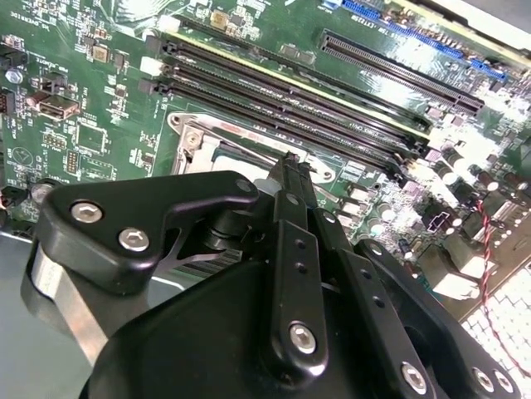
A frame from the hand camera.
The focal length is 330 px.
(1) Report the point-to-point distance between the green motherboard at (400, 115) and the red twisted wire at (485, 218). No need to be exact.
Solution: 75 millimetres
